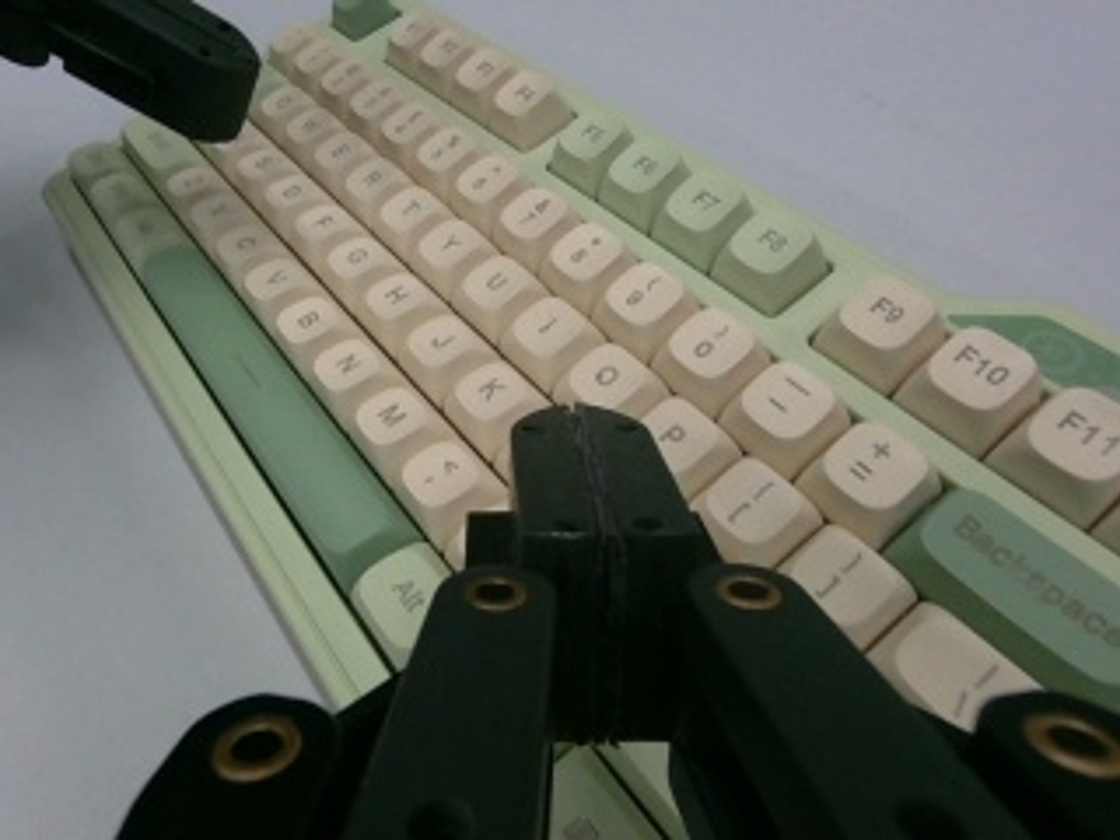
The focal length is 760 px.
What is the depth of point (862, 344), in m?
0.142
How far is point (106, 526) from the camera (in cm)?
18.7
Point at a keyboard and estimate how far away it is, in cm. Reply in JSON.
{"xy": [453, 253], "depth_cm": 18.1}
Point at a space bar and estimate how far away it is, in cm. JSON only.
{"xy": [351, 516], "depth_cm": 14.5}
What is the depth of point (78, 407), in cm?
21.3
